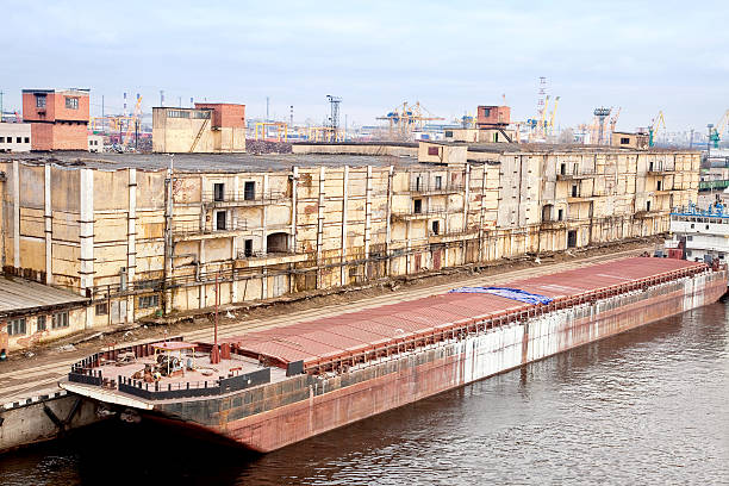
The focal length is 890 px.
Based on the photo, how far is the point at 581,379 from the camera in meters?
55.4

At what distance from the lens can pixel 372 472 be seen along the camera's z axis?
1542 inches

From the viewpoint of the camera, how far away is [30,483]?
35.8 m

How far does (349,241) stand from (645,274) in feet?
87.6

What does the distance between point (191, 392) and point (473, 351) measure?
21176mm

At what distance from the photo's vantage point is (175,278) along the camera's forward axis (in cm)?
5706

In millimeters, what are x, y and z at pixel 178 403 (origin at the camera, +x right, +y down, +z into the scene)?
(-7714, 6629, 37000)

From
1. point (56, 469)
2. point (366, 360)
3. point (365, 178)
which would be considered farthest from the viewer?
point (365, 178)

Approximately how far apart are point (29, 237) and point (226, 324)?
522 inches

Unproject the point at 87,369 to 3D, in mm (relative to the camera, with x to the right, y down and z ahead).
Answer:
(-12157, 5569, 39250)

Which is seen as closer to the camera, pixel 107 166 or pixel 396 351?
pixel 396 351

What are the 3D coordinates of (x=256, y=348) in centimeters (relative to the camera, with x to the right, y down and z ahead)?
(-538, 526, 4459)

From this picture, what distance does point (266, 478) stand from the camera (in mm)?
38156

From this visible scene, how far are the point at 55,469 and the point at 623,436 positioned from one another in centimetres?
2695

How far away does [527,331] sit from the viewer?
58.5m

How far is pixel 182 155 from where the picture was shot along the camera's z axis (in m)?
76.8

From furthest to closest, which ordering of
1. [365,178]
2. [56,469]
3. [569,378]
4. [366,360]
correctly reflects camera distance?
1. [365,178]
2. [569,378]
3. [366,360]
4. [56,469]

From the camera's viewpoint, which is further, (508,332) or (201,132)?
(201,132)

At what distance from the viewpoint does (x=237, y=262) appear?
60.6 m

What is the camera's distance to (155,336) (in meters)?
53.2

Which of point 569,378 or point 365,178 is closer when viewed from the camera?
point 569,378

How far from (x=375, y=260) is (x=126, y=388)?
37627 mm

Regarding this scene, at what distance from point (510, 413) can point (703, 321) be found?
1407 inches
